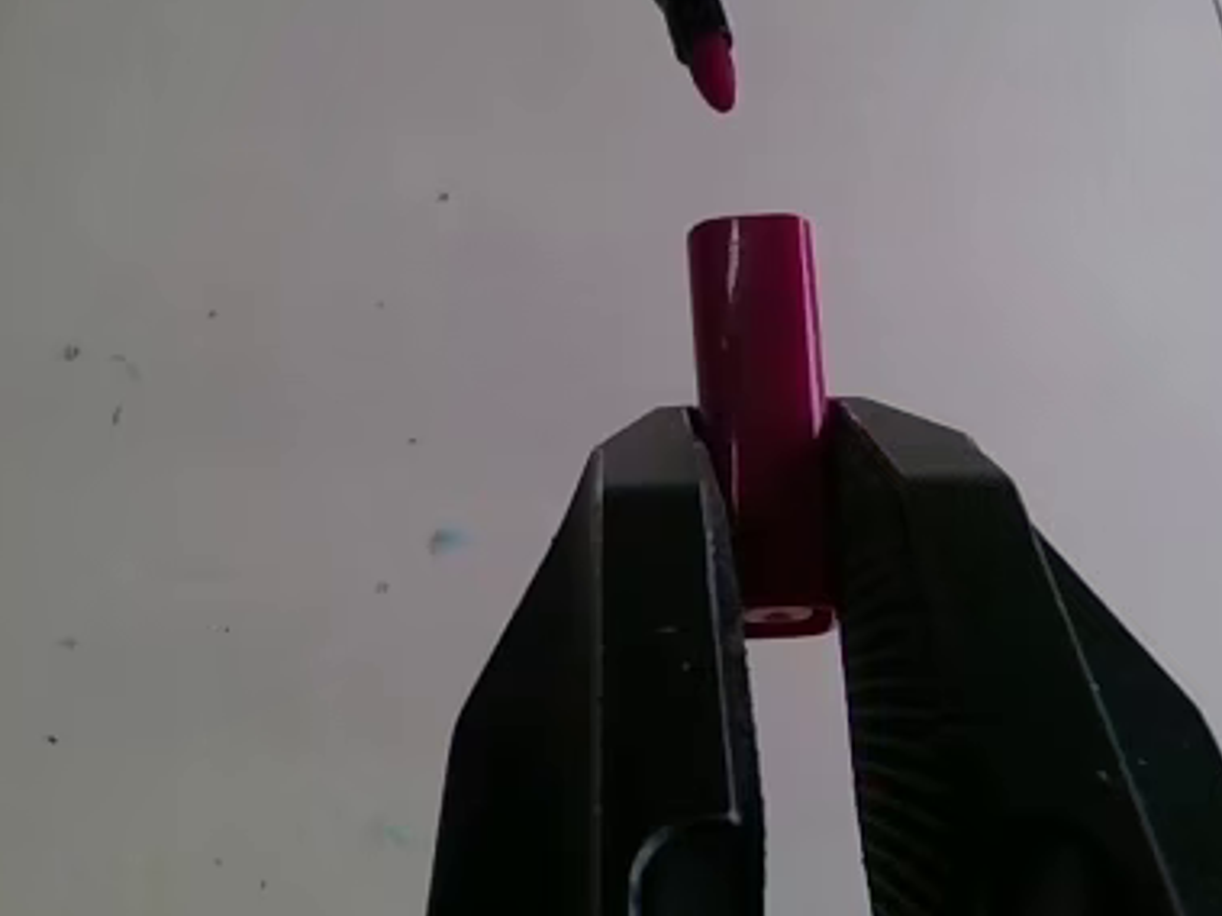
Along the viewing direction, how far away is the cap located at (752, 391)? ~3.9 inches
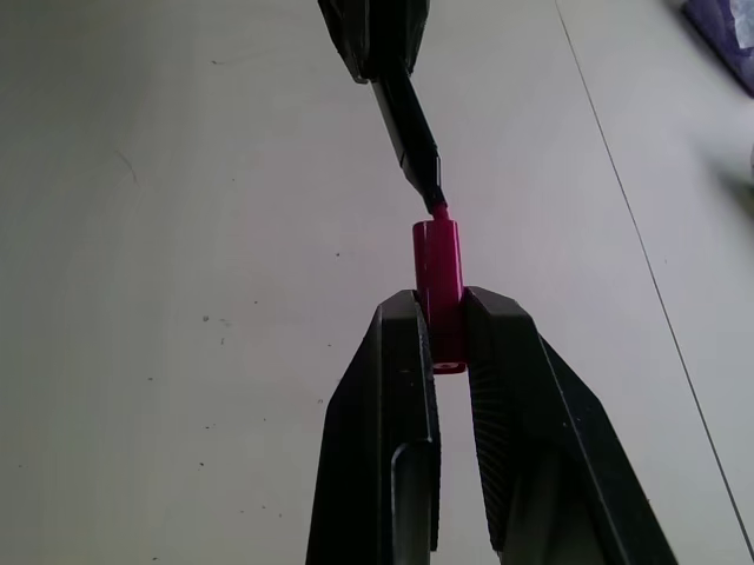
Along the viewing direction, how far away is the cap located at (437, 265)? ~3.9 inches
